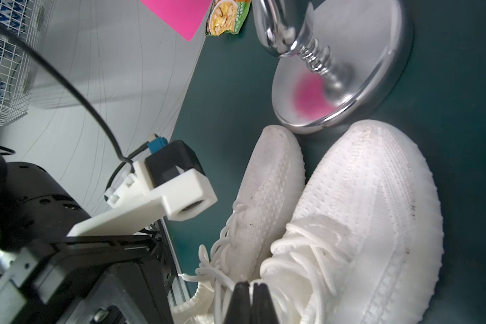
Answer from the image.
Forward gap along the gripper's axis between gripper tips and the shoe at x=350, y=271? Answer in cm. Answer: Approx. 3.0 cm
Which way is the shoe at x=350, y=271 from the gripper, left or right? Answer: Right
